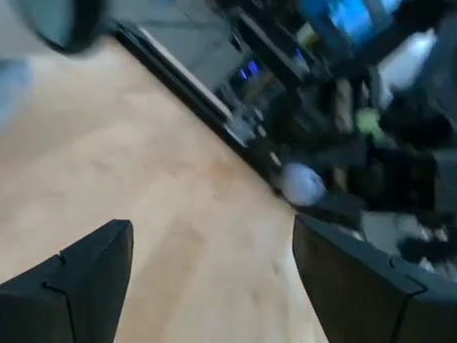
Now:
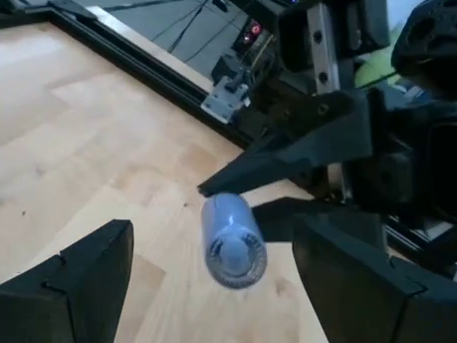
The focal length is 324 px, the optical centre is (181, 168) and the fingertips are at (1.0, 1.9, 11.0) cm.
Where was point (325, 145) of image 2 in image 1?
[339, 157]
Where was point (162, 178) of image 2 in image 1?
[198, 178]
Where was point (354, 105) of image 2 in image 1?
[358, 140]
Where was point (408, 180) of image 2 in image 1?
[380, 182]
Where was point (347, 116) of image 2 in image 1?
[355, 145]
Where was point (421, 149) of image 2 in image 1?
[387, 165]
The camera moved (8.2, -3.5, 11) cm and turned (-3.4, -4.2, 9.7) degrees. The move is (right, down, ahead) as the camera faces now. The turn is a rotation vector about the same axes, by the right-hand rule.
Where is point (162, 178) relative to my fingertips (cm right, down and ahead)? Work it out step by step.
Same point in image 1: (198, 178)
Lens distortion: small
With the camera's turn undone = (198, 178) rotated by (3.4, 4.2, -9.7) degrees = (222, 154)
Parallax in x = 222 − 162 = 60 px
Pixels from centre = 222 − 181 = 41 px
Depth = (focal length × move right − pixels from centre × move ahead) / parallax = (324 × 8.2 − 41 × 11) / 60 = (2656.8 − 451) / 60 = 2205.8 / 60 = 36.8 cm
Right of the camera = (x − centre x) × depth / focal length = (162 − 181) × 36.8 / 324 = -2.2 cm
Down from the camera = (y − centre y) × depth / focal length = (178 − 168) × 36.8 / 324 = 1.1 cm
Offset = (right, down, depth) − fingertips = (-2.2, 1.1, 36.8) − (1.0, 1.9, 11.0) = (-3.2, -0.8, 25.8) cm
Would closing now pinch that exact spot? no
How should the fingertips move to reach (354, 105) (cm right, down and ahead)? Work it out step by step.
Same point in image 1: (358, 140)
Lens distortion: small, but the parallax is too slight for a reliable depth
Estimated depth ≈ 13.9 cm
Right of the camera = (x − centre x) × depth / focal length = (354 − 181) × 13.9 / 324 = 7.4 cm
Down from the camera = (y − centre y) × depth / focal length = (105 − 168) × 13.9 / 324 = -2.7 cm
Offset = (right, down, depth) − fingertips = (7.4, -2.7, 13.9) − (1.0, 1.9, 11.0) = (6.4, -4.6, 2.9) cm
Would closing now pinch that exact spot? no
